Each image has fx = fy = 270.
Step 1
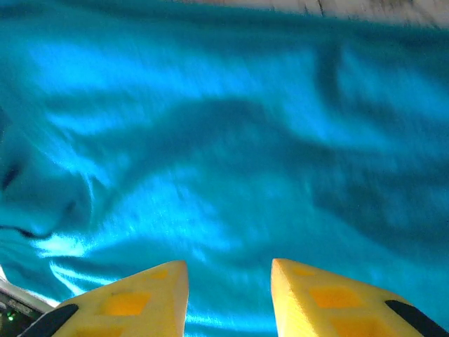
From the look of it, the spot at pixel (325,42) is 0.09 m from the camera.
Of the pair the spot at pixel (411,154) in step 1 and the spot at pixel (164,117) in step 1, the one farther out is the spot at pixel (164,117) in step 1.
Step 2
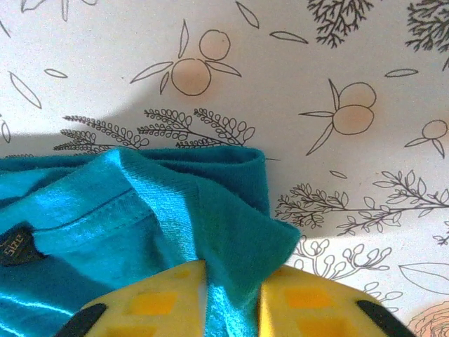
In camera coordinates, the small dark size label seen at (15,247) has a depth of 0.10 m.
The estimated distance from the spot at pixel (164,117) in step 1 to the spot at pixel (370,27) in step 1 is 0.08 m.
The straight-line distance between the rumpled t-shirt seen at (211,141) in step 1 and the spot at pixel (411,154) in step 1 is 0.07 m.
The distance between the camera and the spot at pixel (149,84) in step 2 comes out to 0.08 m.
